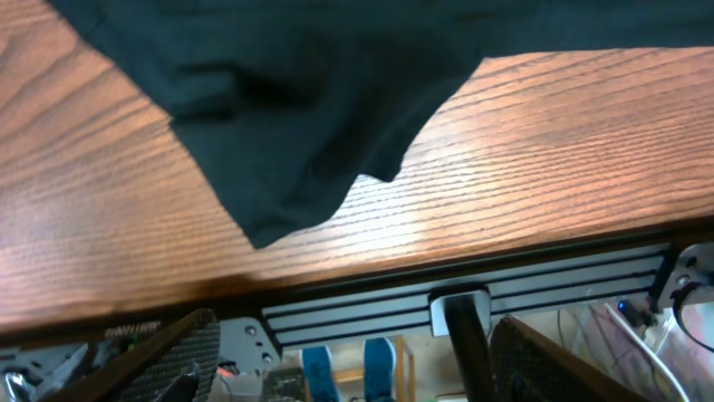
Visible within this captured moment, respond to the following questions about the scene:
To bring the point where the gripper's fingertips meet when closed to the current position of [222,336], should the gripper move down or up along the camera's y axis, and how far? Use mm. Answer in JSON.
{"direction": "down", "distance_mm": 73}

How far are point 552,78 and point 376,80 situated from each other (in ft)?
0.327

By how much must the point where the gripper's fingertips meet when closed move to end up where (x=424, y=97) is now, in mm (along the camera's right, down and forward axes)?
(36, -90, 100)

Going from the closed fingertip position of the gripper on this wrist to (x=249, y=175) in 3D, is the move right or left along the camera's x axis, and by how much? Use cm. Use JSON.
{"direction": "left", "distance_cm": 6.5}

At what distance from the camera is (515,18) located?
0.181m

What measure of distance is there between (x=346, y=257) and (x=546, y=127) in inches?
6.32

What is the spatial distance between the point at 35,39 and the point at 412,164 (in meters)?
0.209

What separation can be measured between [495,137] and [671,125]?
0.109 metres

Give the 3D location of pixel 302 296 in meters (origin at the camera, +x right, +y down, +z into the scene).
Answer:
(-0.043, 0.073, 0.281)

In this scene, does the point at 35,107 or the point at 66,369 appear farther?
the point at 66,369

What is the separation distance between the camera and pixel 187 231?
0.254 meters

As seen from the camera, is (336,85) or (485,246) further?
(485,246)

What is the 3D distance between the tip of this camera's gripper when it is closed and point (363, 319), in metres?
0.204

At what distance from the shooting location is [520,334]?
82 mm

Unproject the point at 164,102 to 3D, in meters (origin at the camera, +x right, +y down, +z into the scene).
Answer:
(-0.107, -0.055, 0.197)

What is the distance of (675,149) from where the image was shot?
0.758 ft

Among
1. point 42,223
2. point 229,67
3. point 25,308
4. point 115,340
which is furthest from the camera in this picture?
point 25,308

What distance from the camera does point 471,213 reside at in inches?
10.05

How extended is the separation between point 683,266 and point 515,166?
153 mm

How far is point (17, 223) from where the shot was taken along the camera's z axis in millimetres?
244

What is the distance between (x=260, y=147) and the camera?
0.208m

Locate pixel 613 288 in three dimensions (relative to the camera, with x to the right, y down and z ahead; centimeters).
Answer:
(19.9, 6.8, 28.1)

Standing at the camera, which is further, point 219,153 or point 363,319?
point 363,319

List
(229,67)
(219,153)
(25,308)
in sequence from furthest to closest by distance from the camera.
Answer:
(25,308) → (219,153) → (229,67)

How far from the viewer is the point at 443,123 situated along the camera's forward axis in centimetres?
21.4

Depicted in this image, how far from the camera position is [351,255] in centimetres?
27.3

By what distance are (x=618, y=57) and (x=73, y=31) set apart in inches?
11.17
